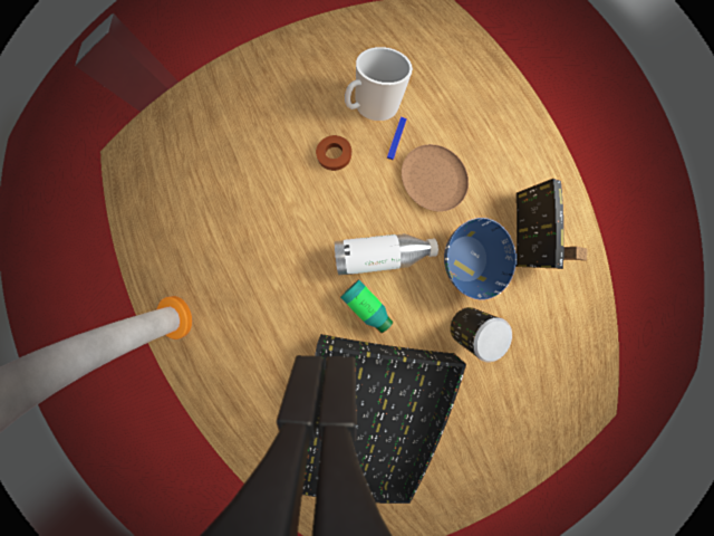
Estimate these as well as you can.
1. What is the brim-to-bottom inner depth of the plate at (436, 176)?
~1.2 cm
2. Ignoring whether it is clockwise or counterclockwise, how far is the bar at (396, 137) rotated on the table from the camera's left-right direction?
~72 degrees
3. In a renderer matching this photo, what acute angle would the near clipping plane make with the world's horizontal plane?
~2 degrees
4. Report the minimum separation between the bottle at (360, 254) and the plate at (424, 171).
~5.3 cm
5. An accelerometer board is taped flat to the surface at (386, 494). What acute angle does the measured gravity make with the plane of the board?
~0 degrees
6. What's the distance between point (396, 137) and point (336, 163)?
~12.8 cm
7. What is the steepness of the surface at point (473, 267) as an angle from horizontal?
~0 degrees
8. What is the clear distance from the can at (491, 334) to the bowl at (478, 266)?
~2.4 cm
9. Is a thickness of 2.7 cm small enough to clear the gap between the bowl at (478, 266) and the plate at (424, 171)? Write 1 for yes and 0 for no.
1
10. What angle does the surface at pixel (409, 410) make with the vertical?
~90 degrees
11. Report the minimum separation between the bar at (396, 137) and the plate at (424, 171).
~2.0 cm
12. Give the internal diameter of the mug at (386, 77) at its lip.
~8.4 cm
